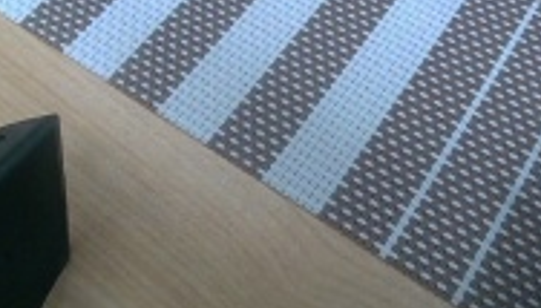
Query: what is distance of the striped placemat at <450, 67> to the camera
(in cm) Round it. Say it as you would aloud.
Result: eleven centimetres
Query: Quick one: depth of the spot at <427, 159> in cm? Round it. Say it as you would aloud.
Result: eleven centimetres
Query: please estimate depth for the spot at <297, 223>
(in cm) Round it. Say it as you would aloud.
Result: ten centimetres
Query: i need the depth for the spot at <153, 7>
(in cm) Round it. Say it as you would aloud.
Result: twelve centimetres
